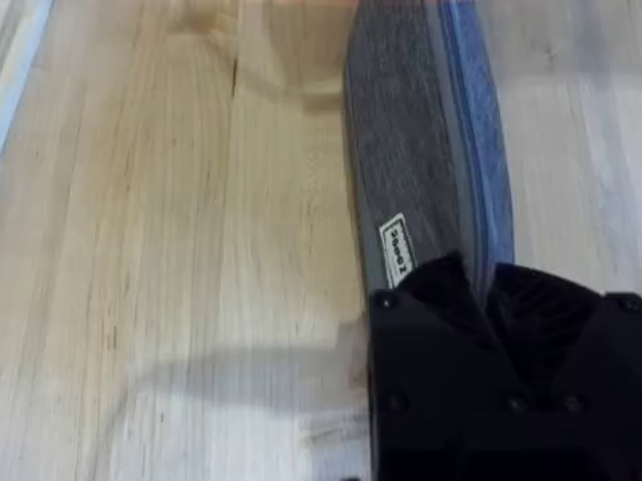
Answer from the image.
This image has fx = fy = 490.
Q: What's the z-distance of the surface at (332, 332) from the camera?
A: About 274 millimeters
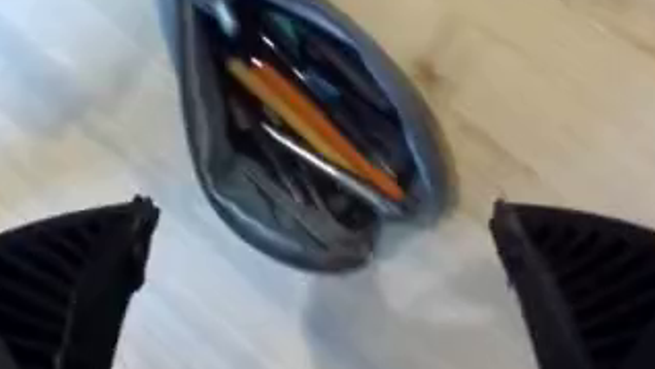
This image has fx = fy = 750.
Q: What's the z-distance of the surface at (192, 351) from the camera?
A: About 472 millimeters
